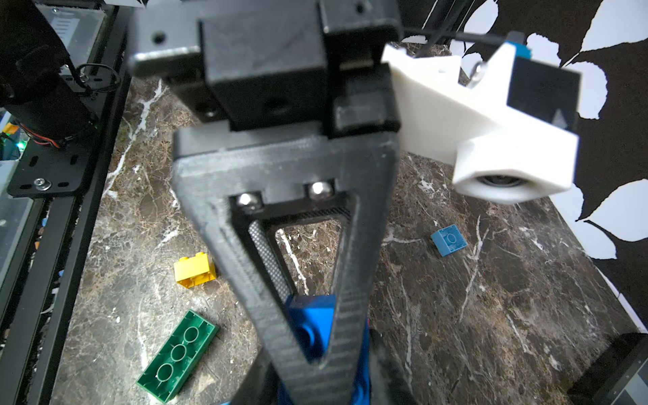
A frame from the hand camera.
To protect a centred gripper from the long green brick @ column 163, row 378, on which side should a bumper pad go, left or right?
Left.
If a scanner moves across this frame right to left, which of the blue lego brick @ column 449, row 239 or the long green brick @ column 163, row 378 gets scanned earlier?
The blue lego brick.
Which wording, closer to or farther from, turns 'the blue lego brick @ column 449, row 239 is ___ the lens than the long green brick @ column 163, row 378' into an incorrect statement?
Closer to.
